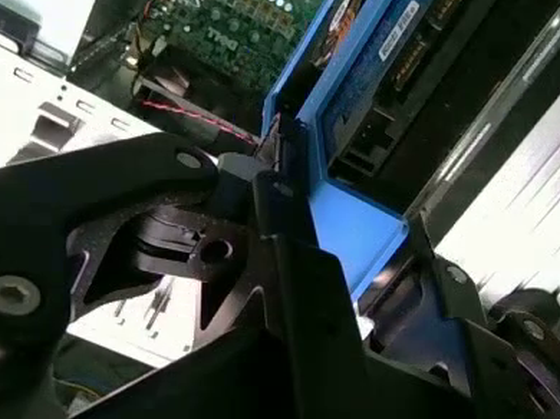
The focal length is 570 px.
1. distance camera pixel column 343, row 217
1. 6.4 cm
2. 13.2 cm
2
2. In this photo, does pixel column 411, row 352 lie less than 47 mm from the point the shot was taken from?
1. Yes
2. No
2
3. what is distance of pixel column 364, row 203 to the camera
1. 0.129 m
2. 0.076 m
1
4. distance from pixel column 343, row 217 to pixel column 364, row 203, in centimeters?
0.6 cm.
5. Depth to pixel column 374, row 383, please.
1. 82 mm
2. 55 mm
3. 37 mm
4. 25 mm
1
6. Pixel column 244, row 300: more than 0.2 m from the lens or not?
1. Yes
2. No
2
